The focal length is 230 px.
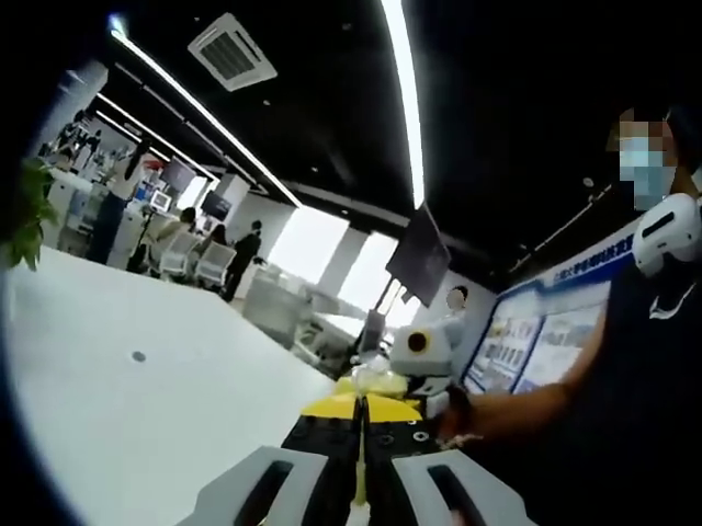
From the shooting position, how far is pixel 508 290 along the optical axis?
3.925m

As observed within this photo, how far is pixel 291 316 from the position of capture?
1667mm

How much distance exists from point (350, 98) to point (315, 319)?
96.85 inches

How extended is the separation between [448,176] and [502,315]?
2.616m

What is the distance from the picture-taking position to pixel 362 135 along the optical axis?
8.054 feet

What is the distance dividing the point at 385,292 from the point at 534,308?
2.451 meters

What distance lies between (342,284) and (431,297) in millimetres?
3834

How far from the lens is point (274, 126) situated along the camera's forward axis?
273.3 cm

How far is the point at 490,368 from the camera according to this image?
9.425 feet

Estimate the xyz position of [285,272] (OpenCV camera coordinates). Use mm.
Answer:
(-1824, -332, 5291)

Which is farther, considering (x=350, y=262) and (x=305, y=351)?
(x=350, y=262)

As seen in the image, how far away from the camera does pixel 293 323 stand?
1.673m

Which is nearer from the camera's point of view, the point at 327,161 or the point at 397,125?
the point at 397,125

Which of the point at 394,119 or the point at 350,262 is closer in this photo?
the point at 394,119

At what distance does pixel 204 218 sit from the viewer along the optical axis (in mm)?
2892

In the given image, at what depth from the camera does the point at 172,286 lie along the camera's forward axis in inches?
32.51

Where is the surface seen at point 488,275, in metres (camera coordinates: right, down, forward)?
(2.502, -0.214, 4.145)

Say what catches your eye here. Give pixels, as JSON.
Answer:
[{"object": "yellow bag", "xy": [372, 385]}]
